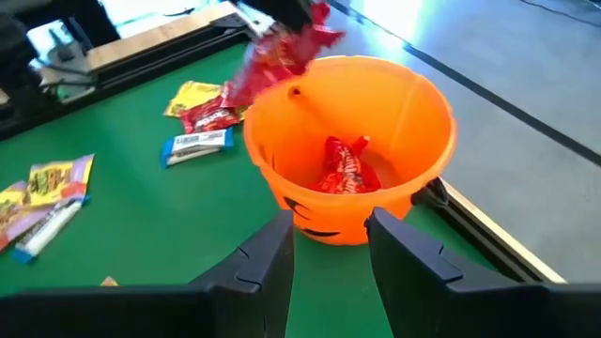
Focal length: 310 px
Input: Is the point at (488, 184) or is the point at (344, 230) the farther one from the camera?
Output: the point at (488, 184)
Input: Of the point at (545, 75) and the point at (328, 138), which has the smaller depth?
Output: the point at (328, 138)
Input: please estimate depth for the point at (469, 63)
Answer in centimetres. Roughly is fine.
Output: about 187 cm
